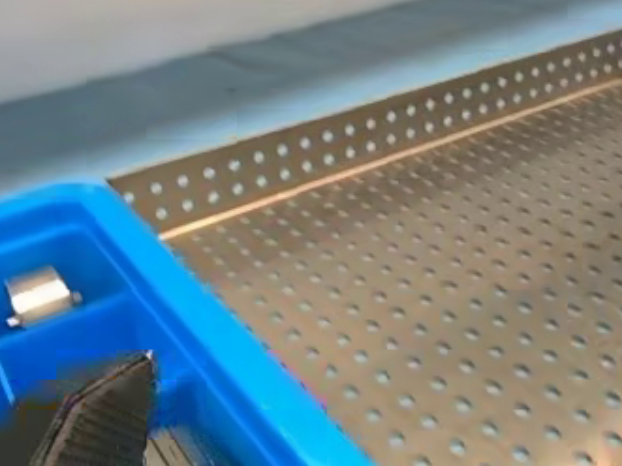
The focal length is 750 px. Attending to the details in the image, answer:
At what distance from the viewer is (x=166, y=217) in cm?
38.9

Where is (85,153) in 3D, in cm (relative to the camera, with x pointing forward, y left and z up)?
(49.0, 14.7, 5.2)

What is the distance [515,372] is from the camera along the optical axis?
287mm

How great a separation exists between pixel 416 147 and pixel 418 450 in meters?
0.244

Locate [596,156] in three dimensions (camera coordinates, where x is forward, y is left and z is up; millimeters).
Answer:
(437, -169, 45)

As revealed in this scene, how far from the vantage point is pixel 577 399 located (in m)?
0.271

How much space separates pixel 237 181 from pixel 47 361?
0.170m

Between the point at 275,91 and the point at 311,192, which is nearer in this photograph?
the point at 311,192

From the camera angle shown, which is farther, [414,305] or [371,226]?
[371,226]

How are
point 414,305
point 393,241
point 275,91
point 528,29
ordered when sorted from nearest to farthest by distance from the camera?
point 414,305
point 393,241
point 275,91
point 528,29

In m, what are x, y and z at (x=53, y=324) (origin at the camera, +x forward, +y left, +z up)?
(0.261, 0.090, -0.032)

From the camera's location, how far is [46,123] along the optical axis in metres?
0.535

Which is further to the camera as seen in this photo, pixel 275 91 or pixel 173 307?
pixel 275 91

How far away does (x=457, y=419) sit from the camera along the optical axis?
0.267m

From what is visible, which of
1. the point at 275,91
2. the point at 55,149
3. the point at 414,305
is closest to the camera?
the point at 414,305

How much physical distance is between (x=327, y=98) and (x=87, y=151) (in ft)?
0.565

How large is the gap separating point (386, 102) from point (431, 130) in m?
0.041

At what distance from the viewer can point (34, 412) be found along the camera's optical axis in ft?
0.261

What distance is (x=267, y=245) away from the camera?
0.380 m

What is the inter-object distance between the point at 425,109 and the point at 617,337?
203 mm

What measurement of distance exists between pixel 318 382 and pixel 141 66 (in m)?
0.412

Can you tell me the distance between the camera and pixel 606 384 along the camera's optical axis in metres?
0.276

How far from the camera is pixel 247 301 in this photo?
0.338 meters
